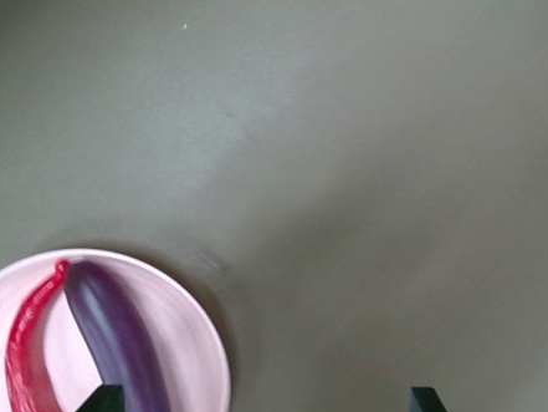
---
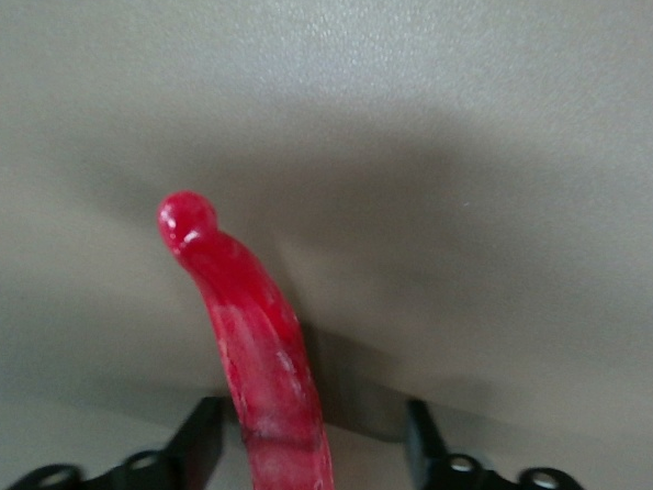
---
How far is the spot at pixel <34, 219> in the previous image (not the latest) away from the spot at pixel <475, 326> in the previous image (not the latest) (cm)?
About 35.0 cm, straight-line.
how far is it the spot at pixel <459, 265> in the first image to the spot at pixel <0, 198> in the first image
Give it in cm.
I'd say 34.9 cm.
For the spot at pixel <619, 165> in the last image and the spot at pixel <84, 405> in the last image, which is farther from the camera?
That would be the spot at pixel <84, 405> in the last image.
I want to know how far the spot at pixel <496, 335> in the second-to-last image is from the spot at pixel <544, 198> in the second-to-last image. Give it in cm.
Just about 11.8 cm.
